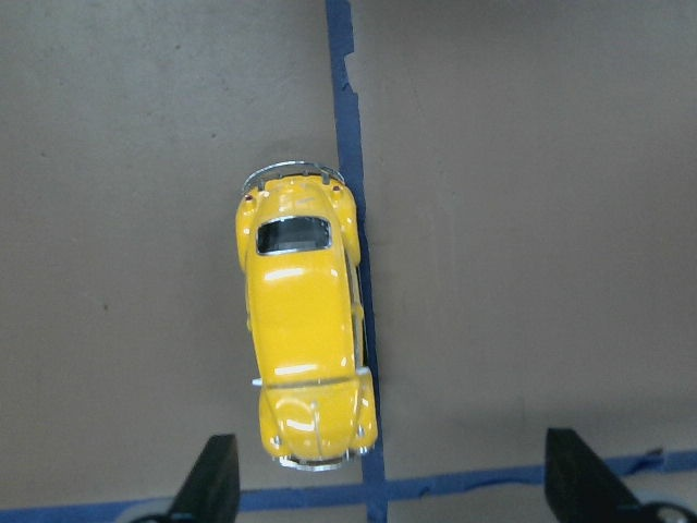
Where is the yellow beetle car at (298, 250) left-right relative to the gripper fingers, and how far?
[1] left 3.0 centimeters [2] right 3.0 centimeters
Answer: 1
In the end effector's frame, where vertically is the yellow beetle car compared with the gripper's line of pointing?
[1] down 6.0 centimeters [2] up 6.0 centimeters
Answer: 2
What forward advance puts the fingertips level with the yellow beetle car? I need it in centimeters.
Answer: 2.2 centimeters.
